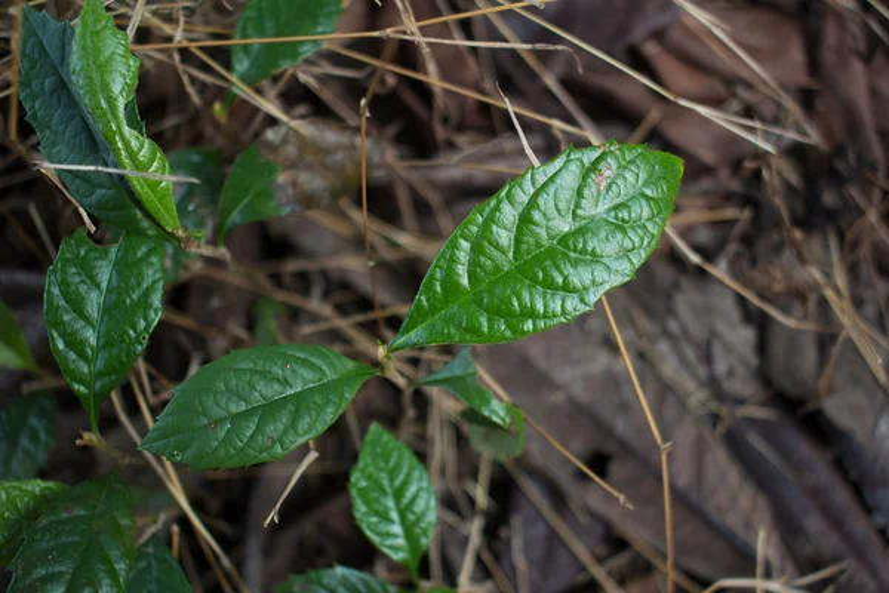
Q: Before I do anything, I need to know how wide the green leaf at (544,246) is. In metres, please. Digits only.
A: 0.034
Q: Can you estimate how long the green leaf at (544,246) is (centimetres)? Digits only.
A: 8.0
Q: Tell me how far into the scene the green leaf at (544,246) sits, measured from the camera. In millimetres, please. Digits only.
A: 226
